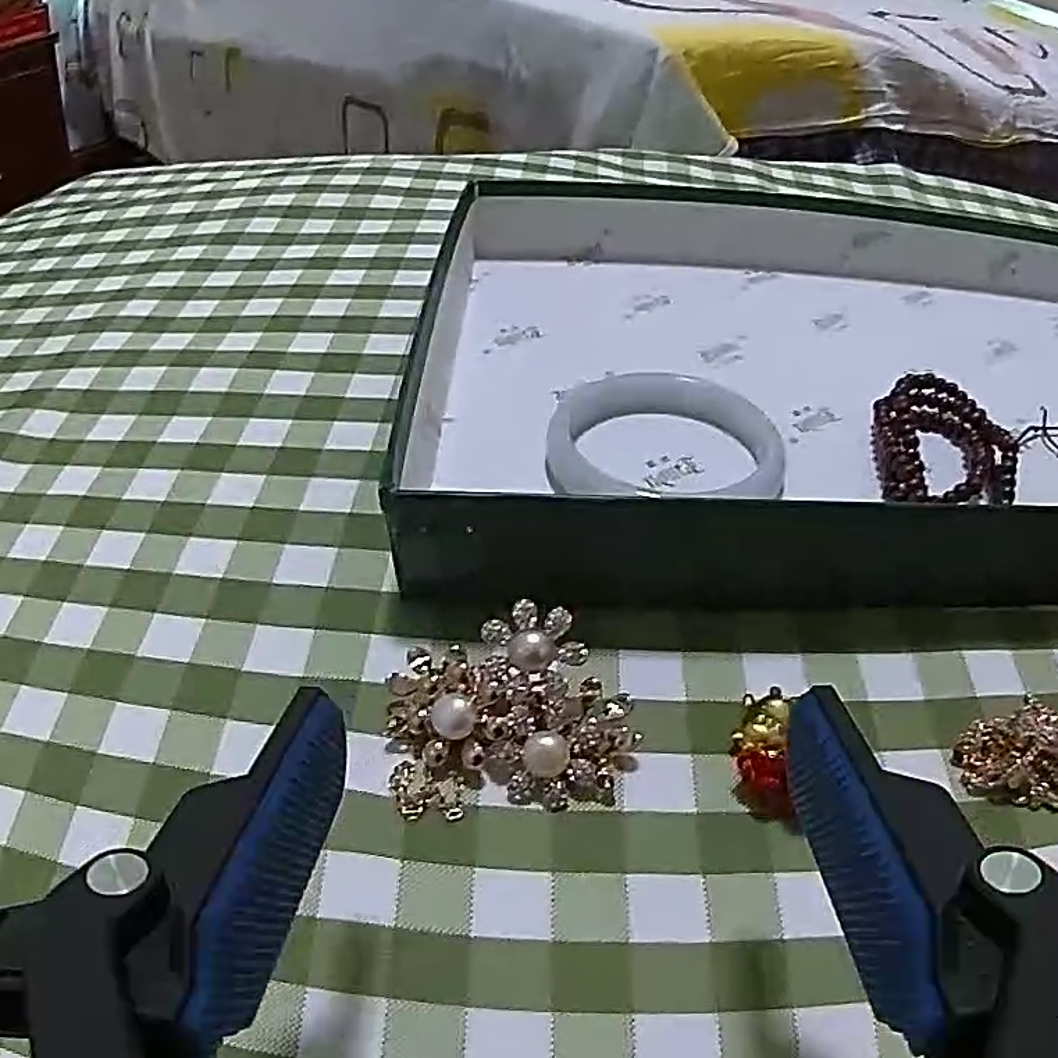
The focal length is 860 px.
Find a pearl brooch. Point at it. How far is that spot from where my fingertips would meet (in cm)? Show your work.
Where the fingertips would meet: at (567, 713), depth ≈ 13.1 cm
Pearl brooch: at (513, 730), depth ≈ 16.7 cm
Forward = object depth - fingertip depth = 16.7 - 13.1 = 3.6 cm
Right of the fingertips ≈ -1.1 cm
Down from the fingertips ≈ 1.3 cm
Distance = √(forward² + right² + down²) = √(3.6² + (-1.1)² + 1.3²) = 4.0 cm
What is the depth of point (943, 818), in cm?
8.5
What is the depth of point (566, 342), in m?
0.305
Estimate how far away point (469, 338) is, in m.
0.304
